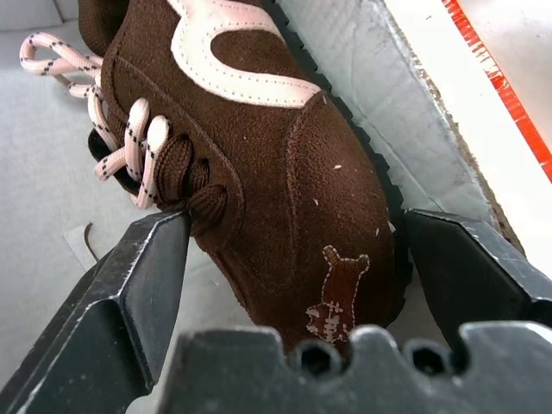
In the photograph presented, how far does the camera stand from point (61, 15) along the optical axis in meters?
0.15

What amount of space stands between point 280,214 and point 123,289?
0.155 feet

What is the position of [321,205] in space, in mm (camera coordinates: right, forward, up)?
(13, 93, 0)

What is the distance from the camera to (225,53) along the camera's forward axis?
4.02 inches

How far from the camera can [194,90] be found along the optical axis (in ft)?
0.34

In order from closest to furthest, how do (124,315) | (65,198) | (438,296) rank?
(124,315) < (438,296) < (65,198)

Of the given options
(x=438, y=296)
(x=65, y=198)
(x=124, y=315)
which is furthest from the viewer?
(x=65, y=198)

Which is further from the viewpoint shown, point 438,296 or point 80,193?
point 80,193

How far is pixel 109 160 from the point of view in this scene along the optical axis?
10.8 centimetres

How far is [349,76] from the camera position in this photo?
108 millimetres

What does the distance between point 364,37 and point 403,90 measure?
19 mm

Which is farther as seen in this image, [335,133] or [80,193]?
[80,193]

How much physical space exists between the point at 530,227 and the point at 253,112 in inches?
3.13

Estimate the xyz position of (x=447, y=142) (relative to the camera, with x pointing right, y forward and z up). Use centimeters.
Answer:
(4.6, 8.8, 1.7)

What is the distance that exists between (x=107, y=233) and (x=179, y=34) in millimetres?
90

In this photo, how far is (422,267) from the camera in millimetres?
90

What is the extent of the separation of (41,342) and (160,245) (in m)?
0.03

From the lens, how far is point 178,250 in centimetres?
8.8

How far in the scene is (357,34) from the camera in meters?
0.10

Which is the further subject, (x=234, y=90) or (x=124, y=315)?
(x=234, y=90)

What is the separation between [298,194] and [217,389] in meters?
0.06

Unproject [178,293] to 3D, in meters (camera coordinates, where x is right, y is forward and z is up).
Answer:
(-0.025, 0.089, -0.023)

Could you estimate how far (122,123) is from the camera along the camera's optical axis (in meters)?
0.11
